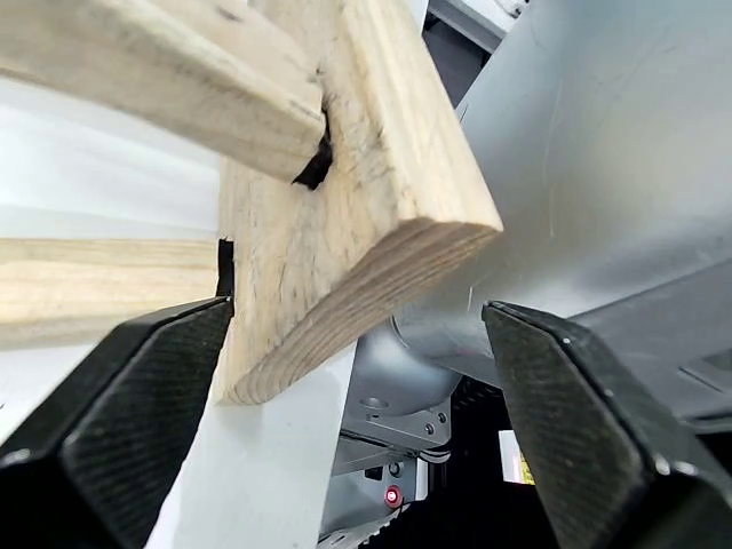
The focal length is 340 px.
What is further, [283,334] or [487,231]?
[283,334]

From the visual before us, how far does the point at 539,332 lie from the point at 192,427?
8.1 centimetres

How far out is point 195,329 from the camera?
78mm

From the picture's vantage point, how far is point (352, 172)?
68 mm

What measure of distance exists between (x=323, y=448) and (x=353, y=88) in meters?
0.155

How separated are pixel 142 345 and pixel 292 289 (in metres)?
0.035

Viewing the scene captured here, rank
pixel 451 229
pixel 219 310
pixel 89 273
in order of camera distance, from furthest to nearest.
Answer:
pixel 89 273 → pixel 219 310 → pixel 451 229

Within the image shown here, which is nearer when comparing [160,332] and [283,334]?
[160,332]

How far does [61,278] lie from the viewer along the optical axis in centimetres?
13.0

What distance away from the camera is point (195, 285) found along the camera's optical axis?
0.151 meters

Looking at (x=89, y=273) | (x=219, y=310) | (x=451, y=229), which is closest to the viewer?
(x=451, y=229)

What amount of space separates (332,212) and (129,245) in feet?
0.389

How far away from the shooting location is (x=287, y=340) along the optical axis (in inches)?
3.68

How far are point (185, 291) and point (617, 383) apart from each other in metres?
0.150

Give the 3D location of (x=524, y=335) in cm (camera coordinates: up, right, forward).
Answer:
(-0.9, 3.5, 7.7)

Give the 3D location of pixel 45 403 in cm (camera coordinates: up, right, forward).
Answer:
(-1.7, -5.0, 5.3)

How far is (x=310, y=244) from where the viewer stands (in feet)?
0.269

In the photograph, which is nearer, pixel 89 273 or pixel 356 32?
pixel 356 32

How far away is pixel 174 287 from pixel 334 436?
4.05 inches

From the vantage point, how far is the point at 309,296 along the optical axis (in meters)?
0.082

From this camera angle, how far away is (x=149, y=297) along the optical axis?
14.0 centimetres

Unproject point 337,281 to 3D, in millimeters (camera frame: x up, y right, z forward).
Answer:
(2, -6, 71)

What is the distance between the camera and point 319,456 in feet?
0.547
